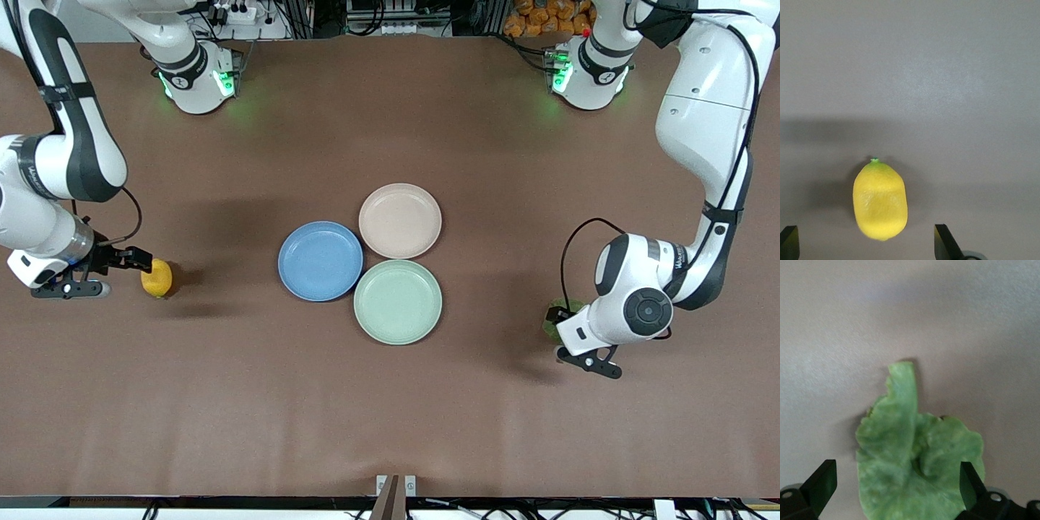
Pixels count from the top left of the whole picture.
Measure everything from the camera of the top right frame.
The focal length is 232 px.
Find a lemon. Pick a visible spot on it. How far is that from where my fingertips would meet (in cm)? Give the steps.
Where the fingertips would meet: at (866, 228), depth ≈ 16.4 cm
Lemon: at (879, 201), depth ≈ 23.6 cm
Ahead = object depth - fingertip depth = 23.6 - 16.4 = 7.2 cm
Right of the fingertips ≈ 0.8 cm
Down from the fingertips ≈ -0.1 cm
Distance = √(ahead² + right² + down²) = √(7.2² + 0.8² + (-0.1)²) = 7.2 cm
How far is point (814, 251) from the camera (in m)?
0.308
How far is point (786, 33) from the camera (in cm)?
26.0
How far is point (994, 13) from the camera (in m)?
0.252
